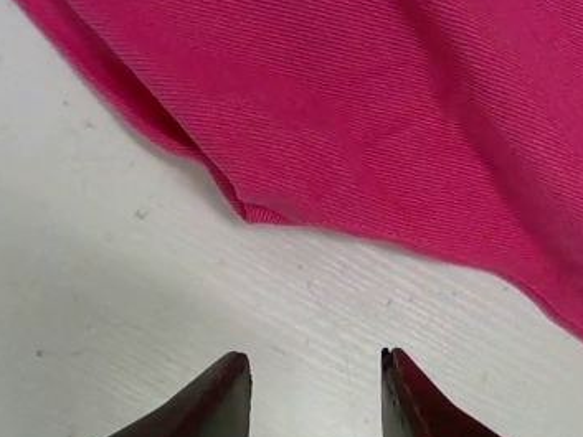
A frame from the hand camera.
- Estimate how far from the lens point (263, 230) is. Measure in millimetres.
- Roughly 235 millimetres from the viewpoint.
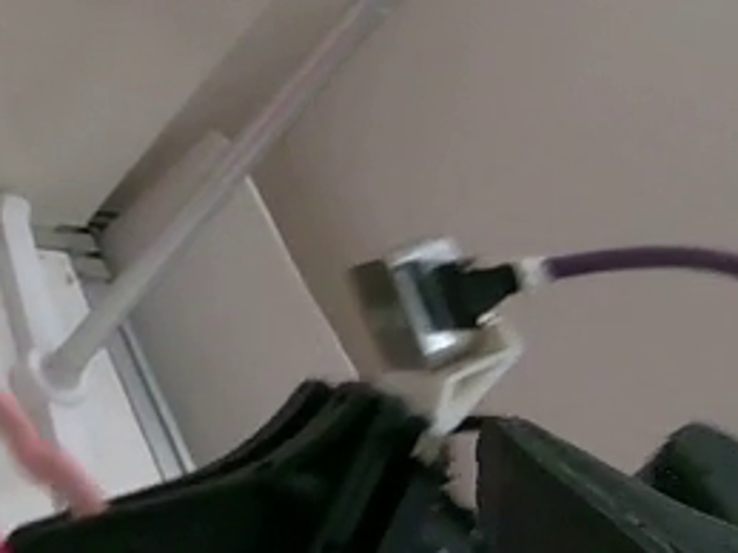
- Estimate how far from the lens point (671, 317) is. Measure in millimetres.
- Roughly 819 millimetres from the viewpoint.
